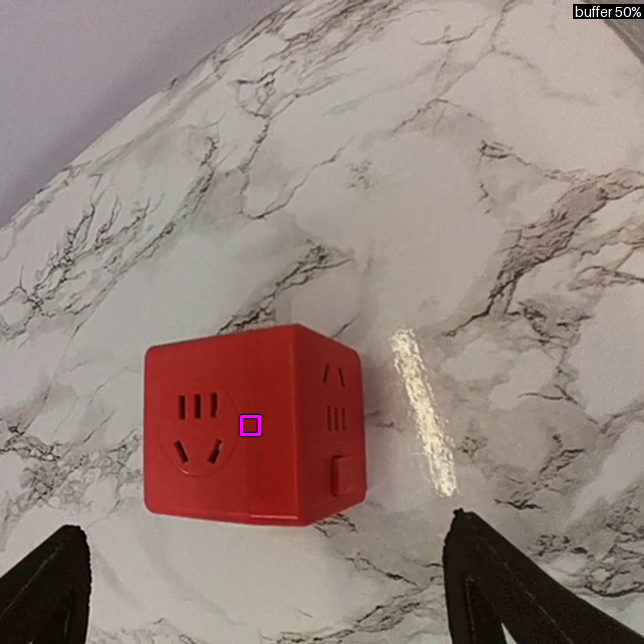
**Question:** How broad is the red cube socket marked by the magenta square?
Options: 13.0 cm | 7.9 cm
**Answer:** 7.9 cm

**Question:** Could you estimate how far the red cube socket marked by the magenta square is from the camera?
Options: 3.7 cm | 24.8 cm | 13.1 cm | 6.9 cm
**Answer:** 13.1 cm

